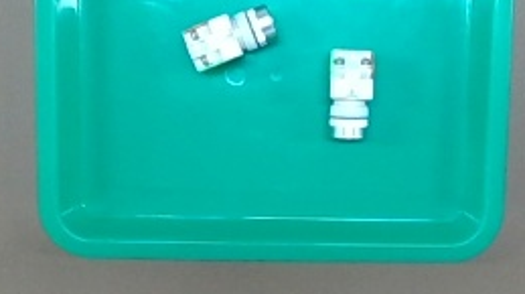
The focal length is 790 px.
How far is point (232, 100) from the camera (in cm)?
57.9
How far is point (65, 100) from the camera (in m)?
0.554
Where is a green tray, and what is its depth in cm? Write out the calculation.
Pixel: (167, 157)
Edge pixels: (39, 66), (509, 78)
Size in the image = √((509 − 39)² + (78 − 66)²) = 470 px
Actual size ≈ 32.9 cm
Depth = focal length × actual size ÷ size in the image = 790 × 32.9 ÷ 470 = 55.3 cm
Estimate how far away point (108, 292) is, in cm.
59.2
